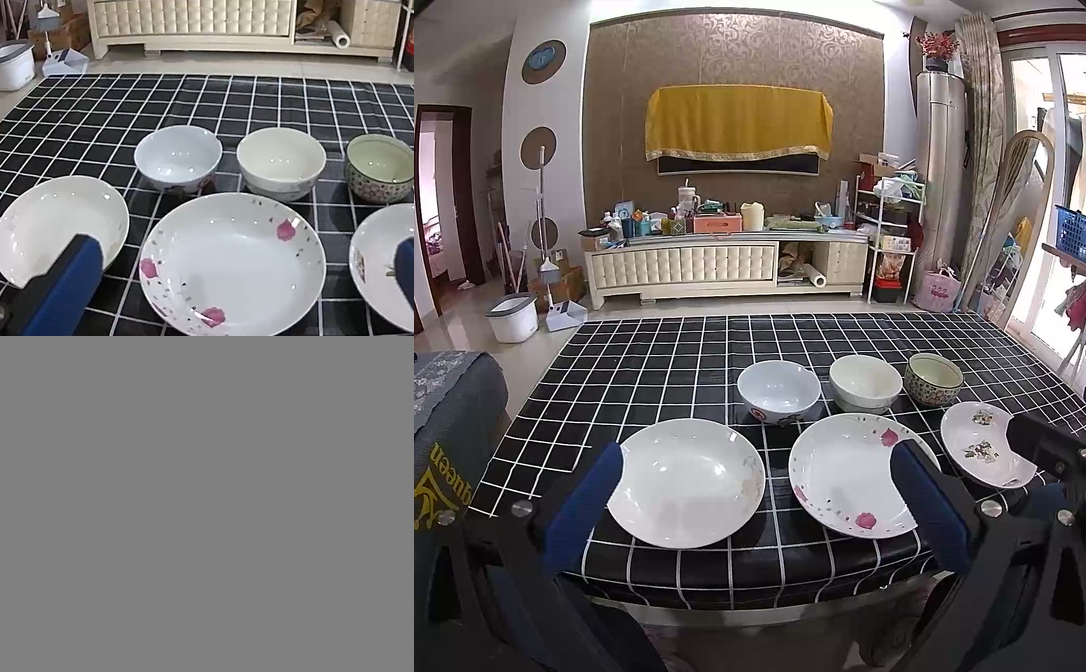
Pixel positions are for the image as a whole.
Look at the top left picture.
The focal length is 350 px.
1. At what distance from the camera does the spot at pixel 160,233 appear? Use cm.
38.4
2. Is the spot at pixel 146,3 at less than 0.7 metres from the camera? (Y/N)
N
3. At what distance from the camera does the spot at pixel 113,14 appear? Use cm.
176.8
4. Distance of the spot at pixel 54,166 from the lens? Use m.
0.530
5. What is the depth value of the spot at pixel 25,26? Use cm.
202.5
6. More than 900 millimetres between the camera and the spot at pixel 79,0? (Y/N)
Y
